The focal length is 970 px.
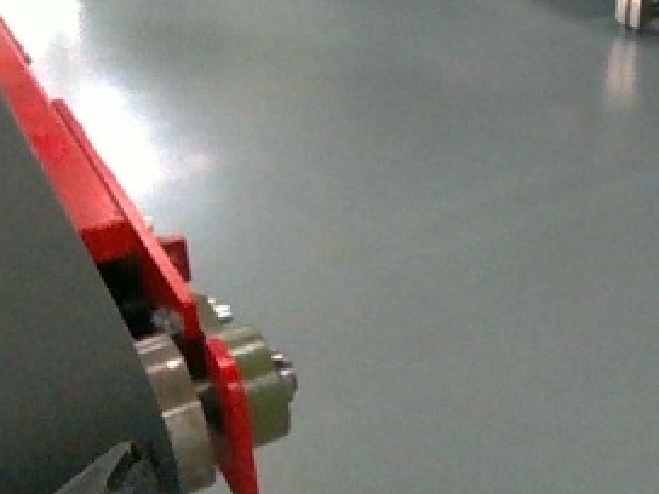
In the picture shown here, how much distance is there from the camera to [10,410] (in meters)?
0.469

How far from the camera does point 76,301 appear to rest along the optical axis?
53.8 cm

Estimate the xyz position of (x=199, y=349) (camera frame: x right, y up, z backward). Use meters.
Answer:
(-0.067, -0.054, -0.526)

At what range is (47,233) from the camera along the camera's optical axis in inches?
23.70

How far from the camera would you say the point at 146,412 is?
48.5 cm

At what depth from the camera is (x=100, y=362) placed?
49.6 centimetres

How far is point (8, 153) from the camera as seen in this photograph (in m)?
0.705

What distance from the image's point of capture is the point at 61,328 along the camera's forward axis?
1.702 feet

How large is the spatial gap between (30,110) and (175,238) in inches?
8.57

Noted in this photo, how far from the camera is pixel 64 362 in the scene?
495mm

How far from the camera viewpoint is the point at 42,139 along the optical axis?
0.728 meters

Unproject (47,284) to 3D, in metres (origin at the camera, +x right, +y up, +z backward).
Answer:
(-0.151, -0.020, -0.554)

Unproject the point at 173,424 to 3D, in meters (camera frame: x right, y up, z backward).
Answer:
(-0.075, -0.087, -0.491)
